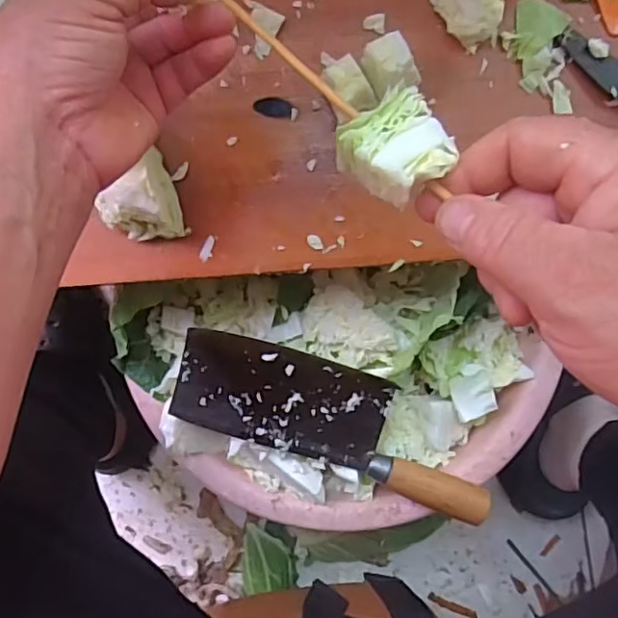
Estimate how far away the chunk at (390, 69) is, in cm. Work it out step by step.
Edge pixels: (394, 30), (415, 86)
Real span: about 3.8 cm
Apparent span = sqrt((415 - 394)^2 + (86 - 30)^2) = 60 px
Focal length: about 590 px
Distance from the camera = focal length * real span / apparent span = 590 * 3.8 / 60 = 37.4 cm
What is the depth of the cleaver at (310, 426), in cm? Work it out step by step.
Edge pixels: (175, 382), (490, 496)
Real span: about 26.9 cm
Apparent span = sqrt((490 - 175)^2 + (496 - 382)^2) = 335 px
Distance from the camera = focal length * real span / apparent span = 590 * 26.9 / 335 = 47.4 cm
